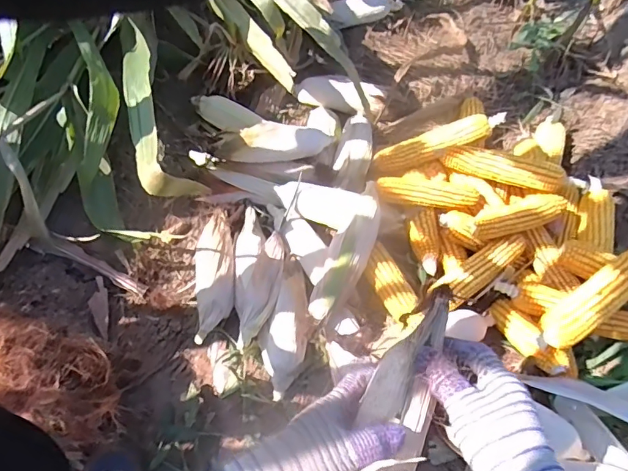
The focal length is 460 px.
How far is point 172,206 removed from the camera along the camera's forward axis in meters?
0.84

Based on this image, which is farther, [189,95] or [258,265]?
[189,95]

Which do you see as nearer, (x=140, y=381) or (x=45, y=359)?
(x=45, y=359)

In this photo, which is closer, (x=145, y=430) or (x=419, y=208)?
(x=145, y=430)

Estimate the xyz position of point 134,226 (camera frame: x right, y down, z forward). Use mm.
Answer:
(-324, -17, 809)

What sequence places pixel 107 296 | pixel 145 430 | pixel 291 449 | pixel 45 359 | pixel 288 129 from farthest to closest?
pixel 288 129, pixel 107 296, pixel 145 430, pixel 45 359, pixel 291 449

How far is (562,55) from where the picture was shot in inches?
39.45

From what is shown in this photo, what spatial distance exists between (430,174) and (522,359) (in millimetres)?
337

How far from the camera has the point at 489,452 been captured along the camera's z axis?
0.31 meters

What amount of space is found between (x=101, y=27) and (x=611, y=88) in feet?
3.42

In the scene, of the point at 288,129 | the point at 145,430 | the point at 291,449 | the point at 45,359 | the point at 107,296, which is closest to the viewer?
the point at 291,449

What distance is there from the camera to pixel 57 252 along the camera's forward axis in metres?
0.73

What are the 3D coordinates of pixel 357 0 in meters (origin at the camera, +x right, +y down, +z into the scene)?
(0.096, -0.529, 1.051)

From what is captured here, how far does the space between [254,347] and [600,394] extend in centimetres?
49.5

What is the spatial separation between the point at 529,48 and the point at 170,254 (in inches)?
34.98

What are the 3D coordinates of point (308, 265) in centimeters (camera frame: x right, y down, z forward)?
(-1.0, 5.0, 76.9)

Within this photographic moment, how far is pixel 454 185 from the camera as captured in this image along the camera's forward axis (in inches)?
32.61

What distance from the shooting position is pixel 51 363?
22.63 inches

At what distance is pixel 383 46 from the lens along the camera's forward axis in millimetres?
1067

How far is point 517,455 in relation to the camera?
0.30 meters

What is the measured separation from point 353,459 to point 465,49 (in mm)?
970

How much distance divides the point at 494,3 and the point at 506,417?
1.10 meters

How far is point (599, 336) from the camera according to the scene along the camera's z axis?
72.5 centimetres
